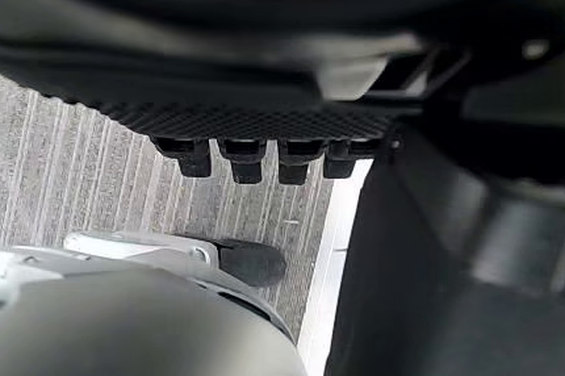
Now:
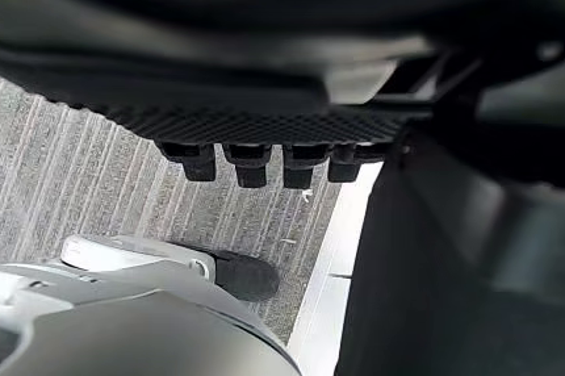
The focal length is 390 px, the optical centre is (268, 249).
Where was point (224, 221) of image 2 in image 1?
[224, 210]
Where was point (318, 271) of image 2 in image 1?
[324, 247]
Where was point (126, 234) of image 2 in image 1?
[129, 231]
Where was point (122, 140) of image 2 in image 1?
[116, 140]
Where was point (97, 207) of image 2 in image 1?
[100, 210]
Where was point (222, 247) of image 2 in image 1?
[226, 236]
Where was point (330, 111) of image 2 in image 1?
on the gripper
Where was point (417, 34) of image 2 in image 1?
on the gripper
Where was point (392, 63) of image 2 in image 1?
on the gripper
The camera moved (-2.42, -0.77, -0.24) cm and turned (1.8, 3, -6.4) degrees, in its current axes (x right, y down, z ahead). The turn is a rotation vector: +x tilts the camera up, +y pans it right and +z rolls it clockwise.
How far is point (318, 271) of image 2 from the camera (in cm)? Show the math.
Same point in image 1: (324, 247)
Lens distortion: small
Corrected for the turn = (324, 247) rotated by (-1.8, -3, 6.4) degrees = (303, 264)
Parallax in x = 303 - 318 = -15 px
Pixels from centre = 303 - 268 = 35 px
Depth = (focal length · move right - pixels from centre · move ahead) / parallax = (390 · (-2.42) - 35 · (-0.24)) / (-15) = (-943.8 - (-8.4)) / (-15) = -935.4 / (-15) = 62.4 cm
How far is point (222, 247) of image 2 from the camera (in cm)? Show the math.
Same point in image 1: (226, 236)
Lens distortion: small
Corrected for the turn = (226, 236) rotated by (-1.8, -3, 6.4) degrees = (206, 242)
Parallax in x = 206 - 222 = -16 px
Pixels from centre = 206 - 268 = -62 px
Depth = (focal length · move right - pixels from centre · move ahead) / parallax = (390 · (-2.42) - (-62) · (-0.24)) / (-16) = (-943.8 - 14.88) / (-16) = -958.68 / (-16) = 59.9 cm
